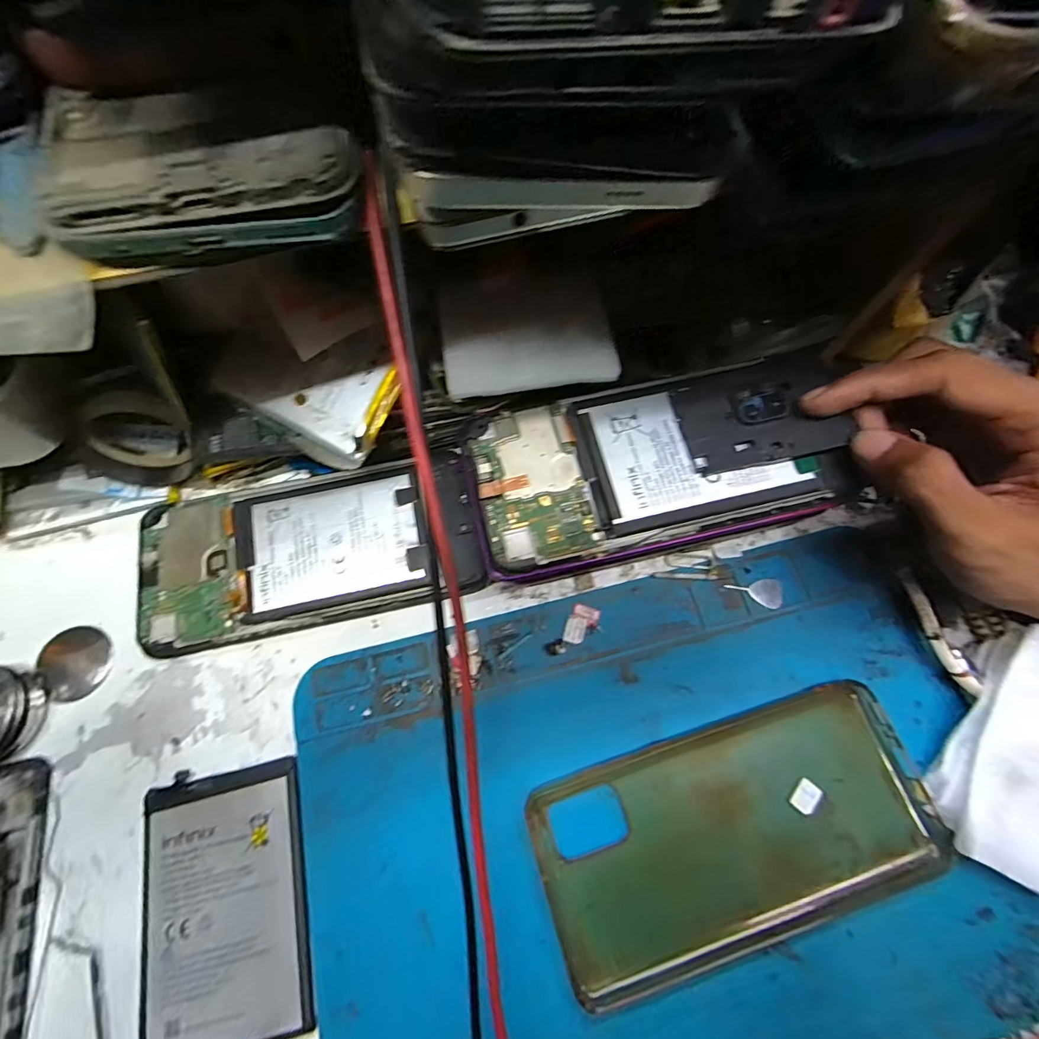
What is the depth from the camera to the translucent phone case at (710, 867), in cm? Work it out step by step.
Edges: (555, 930), (920, 785)
True span parallel to the image plane ≈ 16.2 cm
Apparent span = √((920 - 555)² + (930 - 785)²) = 393 px
Focal length ≈ 470 px
Depth = focal length × true span / apparent span = 470 × 16.2 / 393 = 19.4 cm
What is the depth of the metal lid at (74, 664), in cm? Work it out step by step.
Edges: (35, 664), (110, 664)
True span parallel to the image plane ≈ 3.6 cm
Apparent span = 110 - 35 = 75 px
Depth = focal length × true span / apparent span = 470 × 3.6 / 75 = 22.6 cm
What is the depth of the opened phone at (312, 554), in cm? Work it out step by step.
Edges: (137, 588), (480, 523)
True span parallel to the image plane ≈ 16.8 cm
Apparent span = √((480 - 137)² + (588 - 523)²) = 349 px
Depth = focal length × true span / apparent span = 470 × 16.8 / 349 = 22.6 cm
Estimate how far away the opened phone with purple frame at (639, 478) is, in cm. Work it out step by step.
Edges: (476, 505), (851, 423)
True span parallel to the image plane ≈ 16.0 cm
Apparent span = √((851 - 476)² + (505 - 423)²) = 384 px
Depth = focal length × true span / apparent span = 470 × 16.0 / 384 = 19.6 cm
